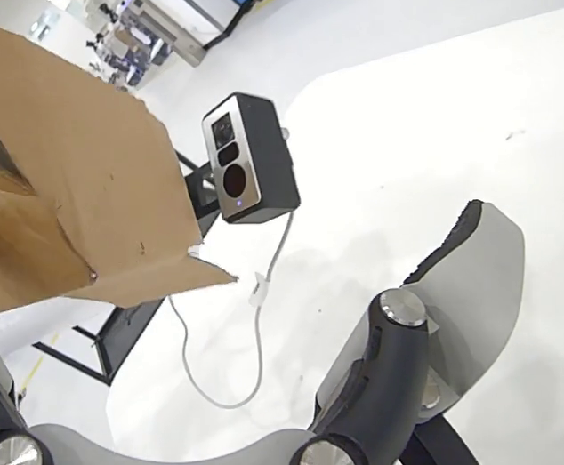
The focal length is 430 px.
So how far is the carton at pixel (43, 148) from the spot at pixel (326, 260)?
(A) 20 cm
(B) 35 cm

(B)

how far away is the spot at pixel (326, 260) from the camera in this shot
(A) 25 cm
(B) 8 cm
(C) 45 cm
(D) 14 cm

(C)

What's the 3D distance the spot at pixel (184, 2) to the spot at pixel (4, 300)?
(A) 435 cm
(B) 667 cm

(A)

Need the farther of the spot at pixel (393, 331) and the carton at pixel (43, 148) from the camera.
(A) the carton at pixel (43, 148)
(B) the spot at pixel (393, 331)

(A)

